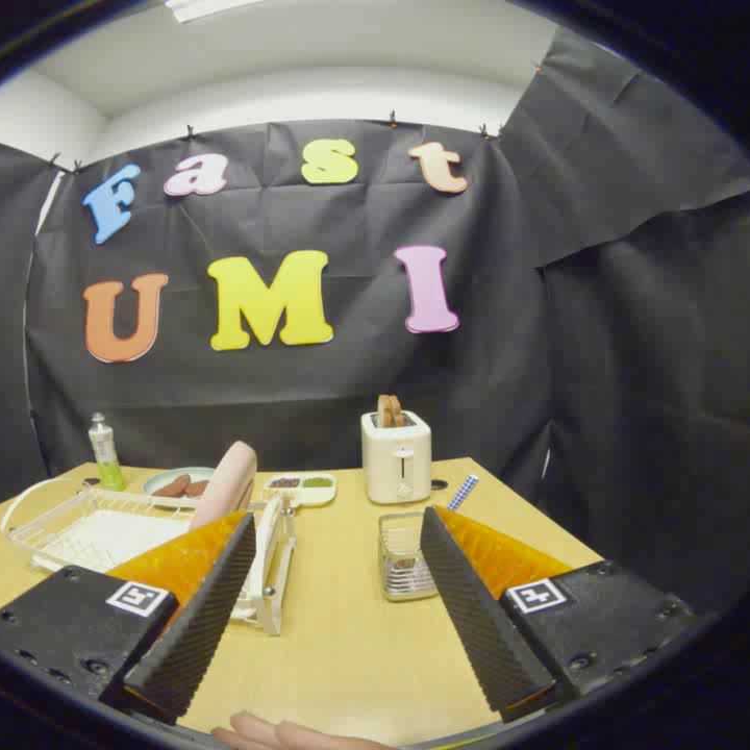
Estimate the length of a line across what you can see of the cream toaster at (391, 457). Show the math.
True size ~ 12.8 cm
Endpoints: (363, 458), (431, 456)
Size in the image = sqrt((431 - 363)**2 + (458 - 456)**2) = 68 px
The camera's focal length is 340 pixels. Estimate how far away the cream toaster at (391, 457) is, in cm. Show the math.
Distance = focal length * true size / size in the image = 340 * 12.8 / 68 = 64.0 cm
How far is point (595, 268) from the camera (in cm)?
66.7
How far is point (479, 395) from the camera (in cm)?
95.9
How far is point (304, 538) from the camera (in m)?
0.48
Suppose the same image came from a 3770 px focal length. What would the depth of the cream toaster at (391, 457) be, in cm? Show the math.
Distance = focal length * true size / size in the image = 3770 * 12.8 / 68 = 709.6 cm
